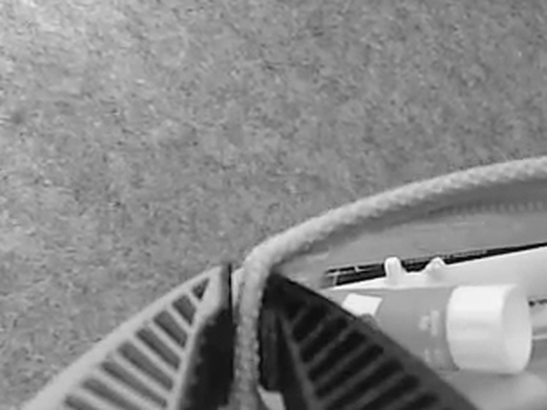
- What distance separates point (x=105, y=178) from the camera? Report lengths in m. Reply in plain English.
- It's roughly 0.321 m from the lens.
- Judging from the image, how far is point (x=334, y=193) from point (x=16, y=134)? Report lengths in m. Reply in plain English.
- Just about 0.137 m.
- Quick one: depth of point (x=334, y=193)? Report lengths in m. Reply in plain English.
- It's about 0.354 m away.
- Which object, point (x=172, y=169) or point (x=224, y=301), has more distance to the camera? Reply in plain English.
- Point (x=172, y=169) lies farther out.
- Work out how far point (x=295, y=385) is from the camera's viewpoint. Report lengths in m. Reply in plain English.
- I'd estimate 0.112 m.
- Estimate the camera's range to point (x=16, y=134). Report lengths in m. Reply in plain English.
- Estimated at 0.315 m.
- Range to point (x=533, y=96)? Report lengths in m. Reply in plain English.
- Approximately 0.420 m.
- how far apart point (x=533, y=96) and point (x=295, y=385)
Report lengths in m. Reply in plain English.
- Roughly 0.348 m.
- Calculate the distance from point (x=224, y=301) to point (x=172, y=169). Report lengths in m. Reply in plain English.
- It comes to 0.210 m.
